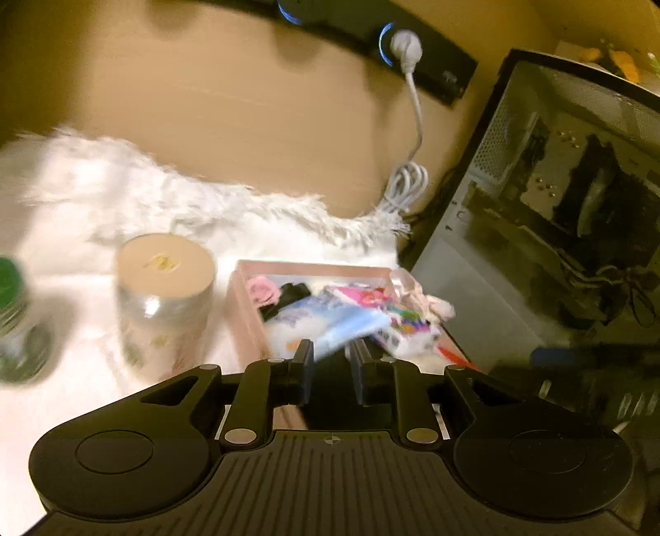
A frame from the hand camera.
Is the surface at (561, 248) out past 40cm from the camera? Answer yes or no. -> No.
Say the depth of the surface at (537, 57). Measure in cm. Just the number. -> 25
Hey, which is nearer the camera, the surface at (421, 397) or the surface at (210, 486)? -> surface at (210, 486)
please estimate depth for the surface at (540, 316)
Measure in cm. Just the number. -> 29
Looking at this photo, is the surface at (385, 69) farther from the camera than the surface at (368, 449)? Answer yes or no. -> Yes.
